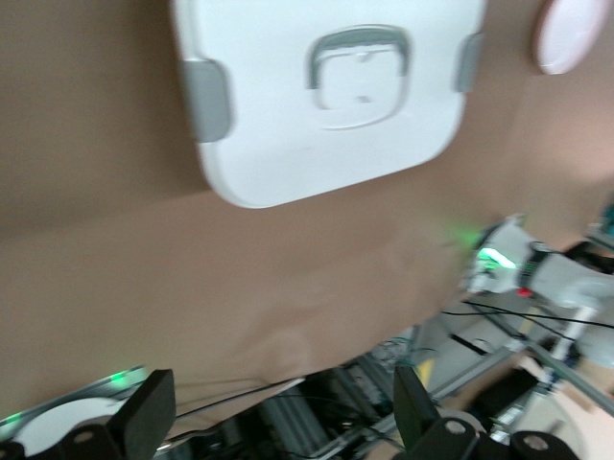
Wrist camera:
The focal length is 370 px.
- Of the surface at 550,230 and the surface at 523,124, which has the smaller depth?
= surface at 523,124
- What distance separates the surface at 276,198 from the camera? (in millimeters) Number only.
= 406
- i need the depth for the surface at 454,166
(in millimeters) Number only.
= 780
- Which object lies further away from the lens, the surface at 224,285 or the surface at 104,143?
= surface at 224,285
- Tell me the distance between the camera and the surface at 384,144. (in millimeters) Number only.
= 468
